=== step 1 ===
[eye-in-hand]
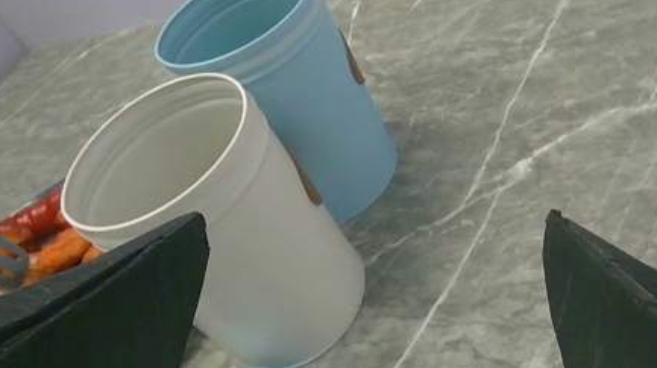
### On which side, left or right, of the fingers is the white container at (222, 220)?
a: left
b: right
a

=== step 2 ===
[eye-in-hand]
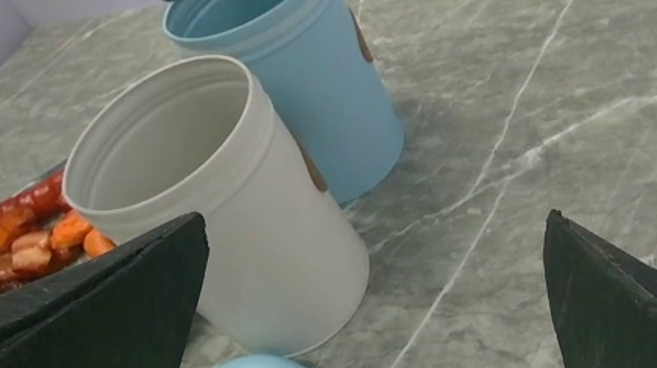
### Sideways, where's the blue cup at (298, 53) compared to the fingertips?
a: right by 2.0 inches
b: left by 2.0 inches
b

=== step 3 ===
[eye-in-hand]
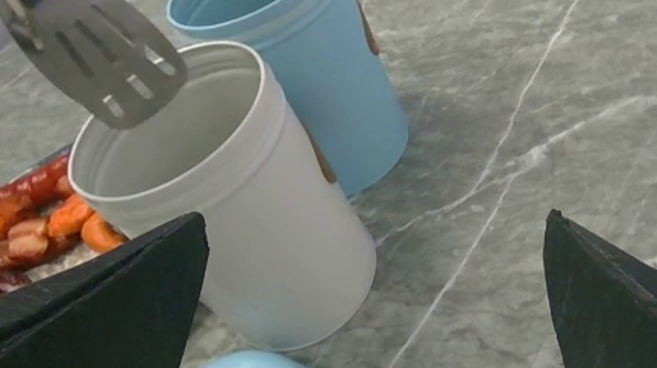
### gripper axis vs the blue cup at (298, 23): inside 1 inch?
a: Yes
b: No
b

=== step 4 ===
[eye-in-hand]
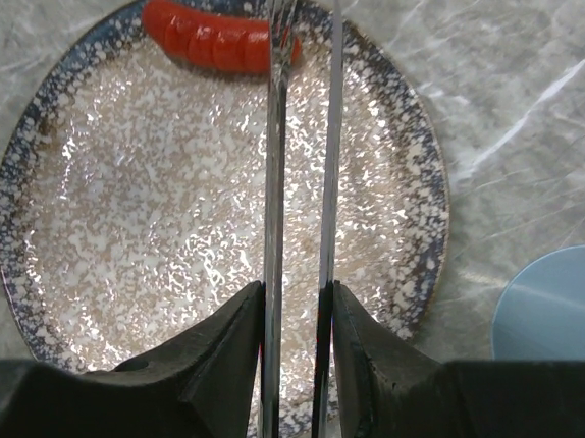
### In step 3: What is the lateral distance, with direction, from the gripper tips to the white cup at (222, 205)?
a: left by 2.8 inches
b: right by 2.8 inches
a

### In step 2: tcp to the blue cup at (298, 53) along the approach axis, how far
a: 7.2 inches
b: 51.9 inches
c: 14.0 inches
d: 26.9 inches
a

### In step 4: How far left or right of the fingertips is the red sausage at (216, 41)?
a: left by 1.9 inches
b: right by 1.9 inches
a

